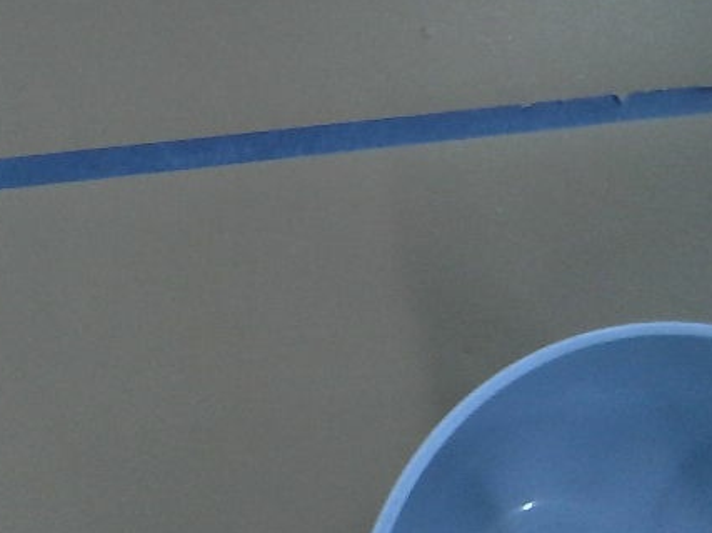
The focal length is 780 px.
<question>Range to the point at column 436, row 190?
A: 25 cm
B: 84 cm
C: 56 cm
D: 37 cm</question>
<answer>A</answer>
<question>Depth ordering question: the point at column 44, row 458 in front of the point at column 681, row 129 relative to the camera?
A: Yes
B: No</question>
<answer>A</answer>
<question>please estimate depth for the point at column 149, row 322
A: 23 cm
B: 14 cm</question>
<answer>A</answer>
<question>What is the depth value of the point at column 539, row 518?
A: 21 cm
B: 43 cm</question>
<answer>A</answer>
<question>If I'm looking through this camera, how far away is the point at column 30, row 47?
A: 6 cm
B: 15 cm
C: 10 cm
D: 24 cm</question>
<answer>D</answer>
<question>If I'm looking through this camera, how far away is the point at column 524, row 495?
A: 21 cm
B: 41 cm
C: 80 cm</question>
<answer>A</answer>
